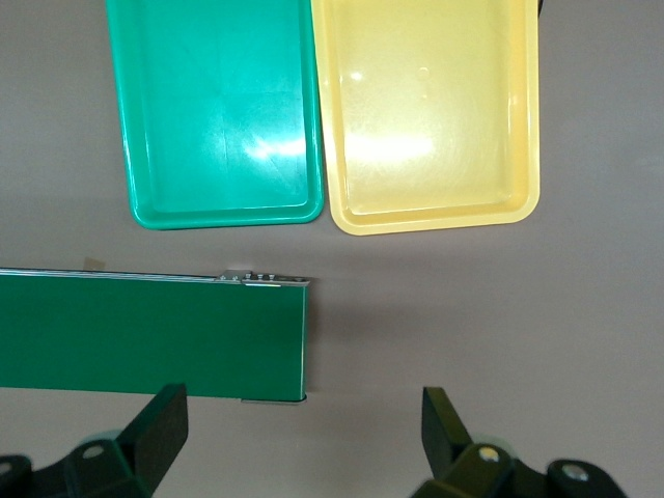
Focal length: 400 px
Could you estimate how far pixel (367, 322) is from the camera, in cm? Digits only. 55.9
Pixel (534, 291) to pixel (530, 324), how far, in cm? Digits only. 4.7
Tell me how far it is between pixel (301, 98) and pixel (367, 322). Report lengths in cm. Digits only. 31.2
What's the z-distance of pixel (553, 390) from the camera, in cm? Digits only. 56.8
